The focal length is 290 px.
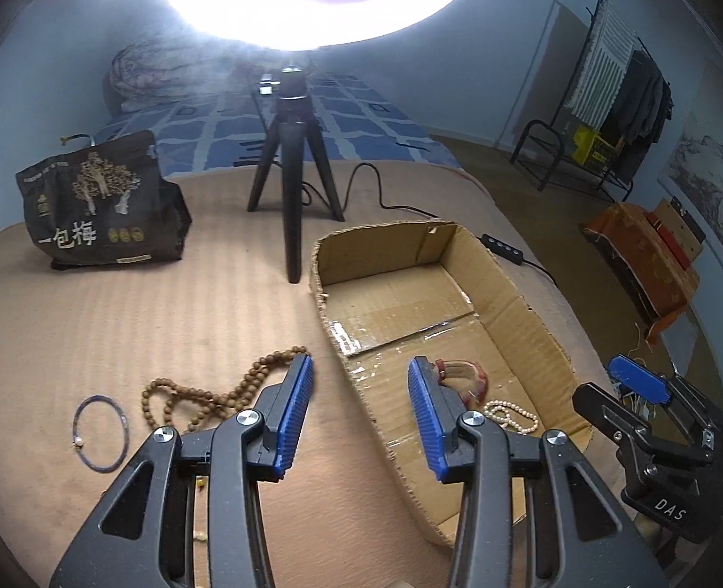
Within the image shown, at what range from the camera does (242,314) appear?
0.249 meters

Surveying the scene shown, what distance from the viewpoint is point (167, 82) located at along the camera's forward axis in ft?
1.855

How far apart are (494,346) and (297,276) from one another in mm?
213

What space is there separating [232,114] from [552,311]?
0.794 meters

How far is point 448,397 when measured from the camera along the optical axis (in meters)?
0.088

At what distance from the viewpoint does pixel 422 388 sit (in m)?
0.094

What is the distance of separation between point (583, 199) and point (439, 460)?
7.768ft

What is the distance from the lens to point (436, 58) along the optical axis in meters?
1.144

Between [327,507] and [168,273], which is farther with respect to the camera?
[168,273]

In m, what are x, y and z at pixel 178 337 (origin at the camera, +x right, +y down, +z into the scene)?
(-0.163, 0.039, 0.220)

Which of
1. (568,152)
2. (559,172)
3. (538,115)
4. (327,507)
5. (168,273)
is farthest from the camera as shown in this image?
(559,172)

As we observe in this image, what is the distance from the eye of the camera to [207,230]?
30.5cm

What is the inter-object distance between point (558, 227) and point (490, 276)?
1308 millimetres

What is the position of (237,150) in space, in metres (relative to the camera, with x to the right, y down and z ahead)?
(-0.231, -0.266, 0.457)

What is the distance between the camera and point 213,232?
0.305 m

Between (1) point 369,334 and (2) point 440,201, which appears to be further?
(2) point 440,201

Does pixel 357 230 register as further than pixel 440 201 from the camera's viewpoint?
No

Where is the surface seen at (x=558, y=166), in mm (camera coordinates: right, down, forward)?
(1503, -959, 1665)

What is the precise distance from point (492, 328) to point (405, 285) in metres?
0.102

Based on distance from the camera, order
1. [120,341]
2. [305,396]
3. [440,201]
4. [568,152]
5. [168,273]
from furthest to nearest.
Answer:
[568,152] → [440,201] → [168,273] → [120,341] → [305,396]

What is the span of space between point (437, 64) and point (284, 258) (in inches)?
62.31

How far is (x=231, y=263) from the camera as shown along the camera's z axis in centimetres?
28.2

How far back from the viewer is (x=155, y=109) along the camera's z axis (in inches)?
22.86
